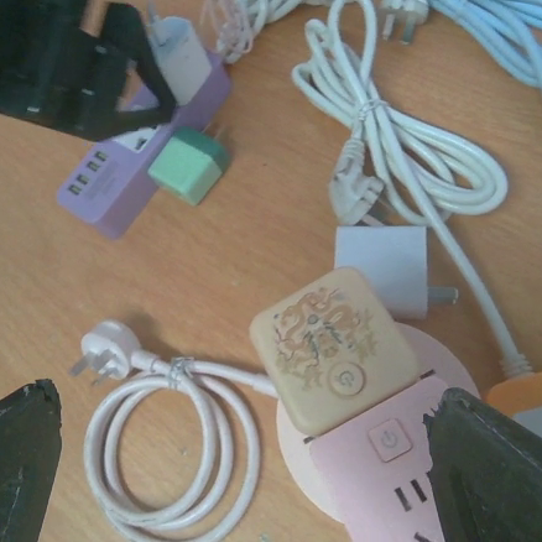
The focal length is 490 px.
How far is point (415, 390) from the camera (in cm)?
18.5
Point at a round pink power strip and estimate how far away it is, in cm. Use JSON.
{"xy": [394, 468], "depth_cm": 17.6}
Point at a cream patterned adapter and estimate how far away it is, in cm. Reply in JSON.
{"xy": [334, 344], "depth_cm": 19.9}
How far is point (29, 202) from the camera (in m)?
0.40
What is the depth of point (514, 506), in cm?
6.7
